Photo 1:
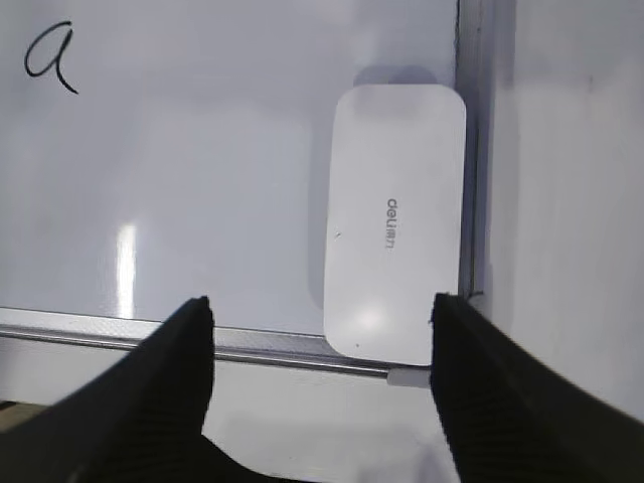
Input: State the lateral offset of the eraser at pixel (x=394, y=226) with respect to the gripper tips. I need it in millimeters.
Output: right 38
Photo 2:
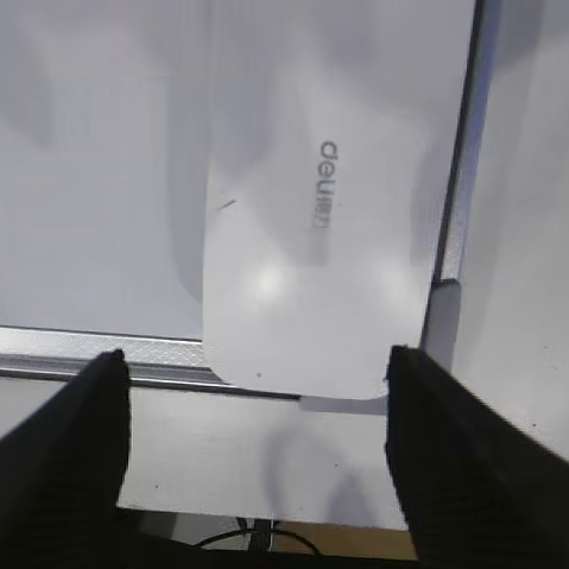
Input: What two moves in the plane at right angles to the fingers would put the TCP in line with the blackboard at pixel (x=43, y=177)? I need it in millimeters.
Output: left 68, up 19
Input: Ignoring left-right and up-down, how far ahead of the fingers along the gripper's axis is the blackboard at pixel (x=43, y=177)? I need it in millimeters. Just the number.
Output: 90
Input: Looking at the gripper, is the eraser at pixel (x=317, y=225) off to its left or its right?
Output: right
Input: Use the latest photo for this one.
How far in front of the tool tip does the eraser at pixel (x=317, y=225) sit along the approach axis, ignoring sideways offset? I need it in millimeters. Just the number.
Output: 47
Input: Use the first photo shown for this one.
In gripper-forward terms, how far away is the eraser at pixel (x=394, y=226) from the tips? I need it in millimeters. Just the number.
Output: 110
